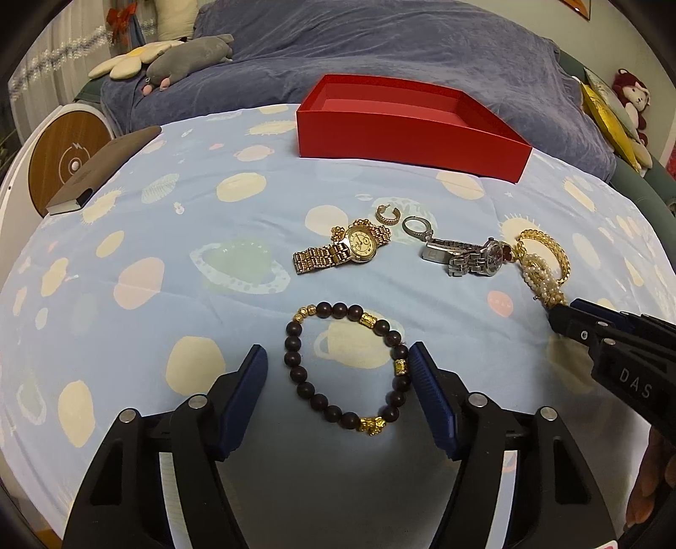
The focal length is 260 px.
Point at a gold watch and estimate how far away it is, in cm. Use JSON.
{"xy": [355, 243], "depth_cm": 15.3}
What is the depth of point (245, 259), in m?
0.156
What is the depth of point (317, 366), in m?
0.119
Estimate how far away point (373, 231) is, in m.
0.163
